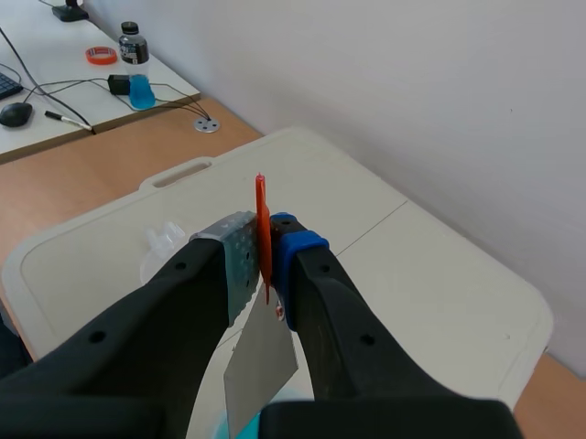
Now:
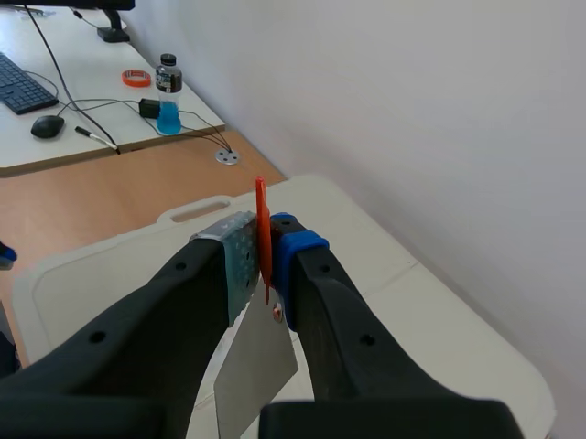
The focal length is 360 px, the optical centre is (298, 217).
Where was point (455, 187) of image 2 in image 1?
[438, 121]
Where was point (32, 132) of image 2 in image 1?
[1, 122]
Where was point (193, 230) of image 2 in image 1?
[177, 193]
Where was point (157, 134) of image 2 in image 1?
[132, 110]
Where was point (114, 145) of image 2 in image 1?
[89, 126]
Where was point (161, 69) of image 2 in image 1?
[124, 40]
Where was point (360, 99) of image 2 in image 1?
[332, 42]
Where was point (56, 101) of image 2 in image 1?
[20, 88]
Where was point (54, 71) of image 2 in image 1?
[13, 57]
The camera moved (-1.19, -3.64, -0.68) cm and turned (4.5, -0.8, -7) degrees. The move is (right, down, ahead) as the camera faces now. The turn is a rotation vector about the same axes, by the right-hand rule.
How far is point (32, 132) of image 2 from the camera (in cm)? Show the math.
Same point in image 1: (1, 122)
Lens distortion: too large to triangulate
Depth by eye: about 92.2 cm
